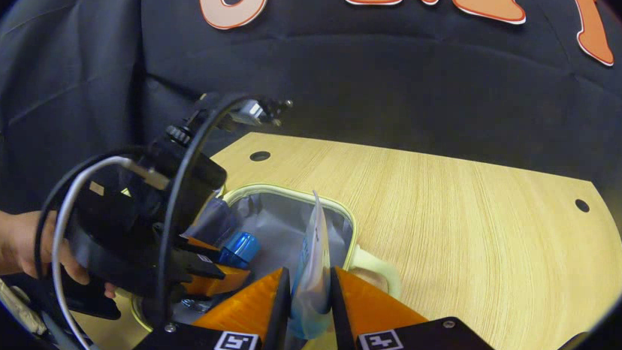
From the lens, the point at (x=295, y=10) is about 424 millimeters away.
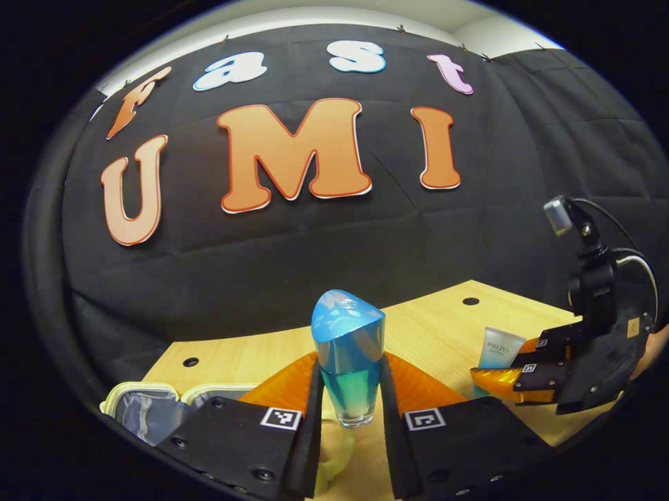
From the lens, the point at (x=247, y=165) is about 486 millimeters away.
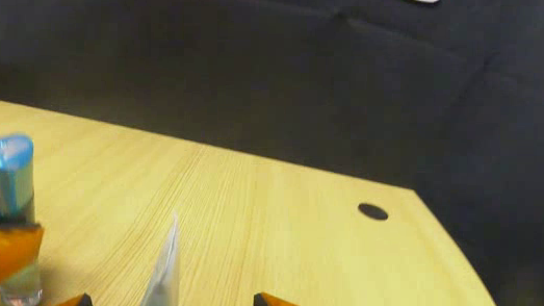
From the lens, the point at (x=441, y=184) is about 642 millimeters away.
